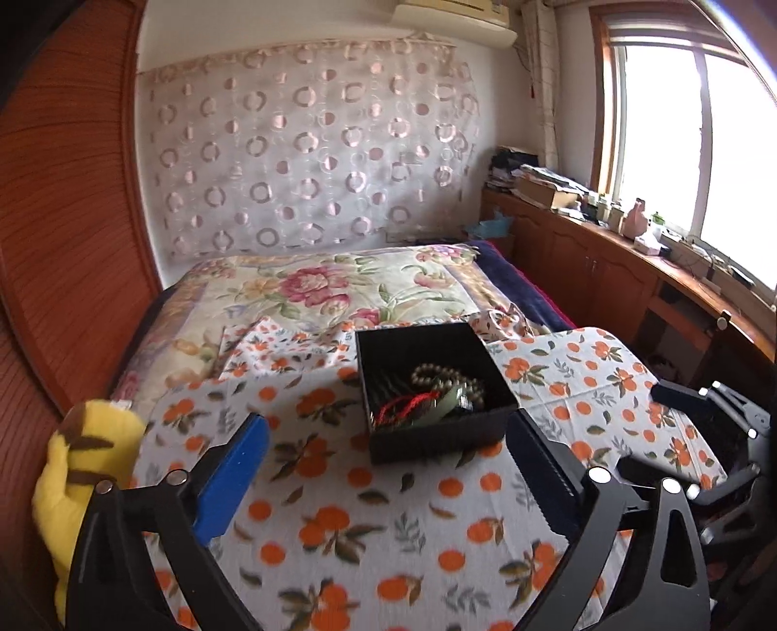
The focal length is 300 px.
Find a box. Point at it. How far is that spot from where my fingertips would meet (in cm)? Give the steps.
Where the fingertips would meet: at (387, 408), depth ~ 13.1 cm
Box: at (395, 351), depth ~ 32.3 cm
Ahead = object depth - fingertip depth = 32.3 - 13.1 = 19.2 cm
Right of the fingertips ~ 0.8 cm
Down from the fingertips ~ -1.2 cm
Straight-line distance = sqrt(ahead**2 + right**2 + down**2) = sqrt(19.2**2 + 0.8**2 + (-1.2)**2) = 19.3 cm
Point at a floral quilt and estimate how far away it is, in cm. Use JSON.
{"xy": [389, 286], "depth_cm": 109.9}
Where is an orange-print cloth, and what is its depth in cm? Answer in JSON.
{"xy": [330, 542], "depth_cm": 18.5}
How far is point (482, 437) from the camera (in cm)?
24.5
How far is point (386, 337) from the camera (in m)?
0.32
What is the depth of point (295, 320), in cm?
91.7
